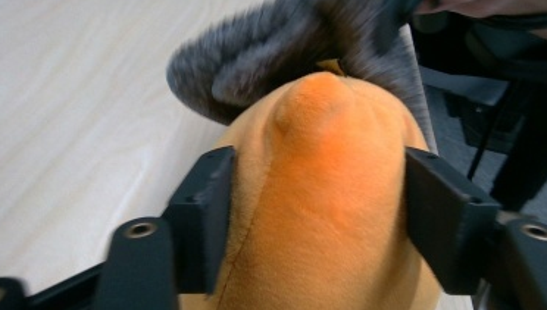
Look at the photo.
camera depth of the spot at (372, 3): 117 millimeters
the spot at (78, 225) camera distance: 199 millimeters
depth excess of the spot at (272, 11) over the spot at (391, 284): 41 millimeters
the spot at (402, 18) z distance from camera: 125 millimeters
camera depth of the spot at (103, 137): 246 millimeters
distance camera to the spot at (244, 150): 97 millimeters
